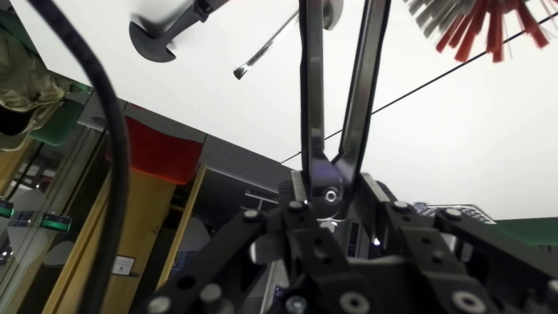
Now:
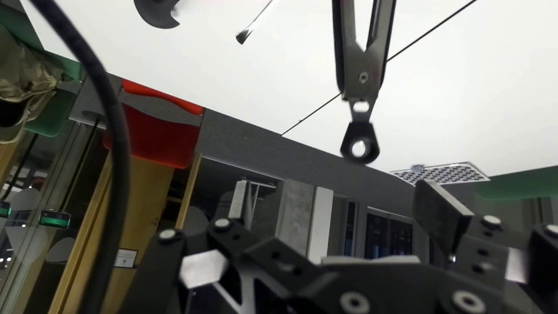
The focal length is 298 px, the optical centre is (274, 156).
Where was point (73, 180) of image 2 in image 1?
[77, 184]
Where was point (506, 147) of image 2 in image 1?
[513, 195]
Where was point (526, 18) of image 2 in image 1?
[534, 79]
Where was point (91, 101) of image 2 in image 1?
[98, 110]
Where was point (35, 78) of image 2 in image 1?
[44, 89]
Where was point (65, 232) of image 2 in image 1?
[65, 236]
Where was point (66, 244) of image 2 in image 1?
[64, 247]
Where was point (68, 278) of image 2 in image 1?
[64, 282]
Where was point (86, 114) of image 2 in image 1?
[96, 120]
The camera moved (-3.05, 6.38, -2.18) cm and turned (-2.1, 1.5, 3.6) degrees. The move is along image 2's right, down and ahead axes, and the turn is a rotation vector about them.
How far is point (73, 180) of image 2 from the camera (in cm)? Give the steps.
Match in image 1: (77, 184)
Lens distortion: small
Without the rotation = (77, 184) rotated by (2.1, -1.5, -3.6) degrees = (68, 186)
Disparity in y = 186 - 180 = 6 px, too small to triangulate
Estimated depth ≈ 337.5 cm
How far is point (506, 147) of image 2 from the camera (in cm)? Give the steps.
Match in image 1: (513, 195)
Lens distortion: small
Without the rotation = (513, 195) rotated by (2.1, -1.5, -3.6) degrees = (501, 169)
Disparity in y = 169 - 147 = 22 px
Pixels from centre = 169 - 156 = 13 px
Depth = (focal length × move down - pixels from centre × move ahead) / disparity = (298 × 6.38 - 13 × (-2.18)) / 22 = (1901.24 - (-28.34)) / 22 = 1929.58 / 22 = 87.7 cm
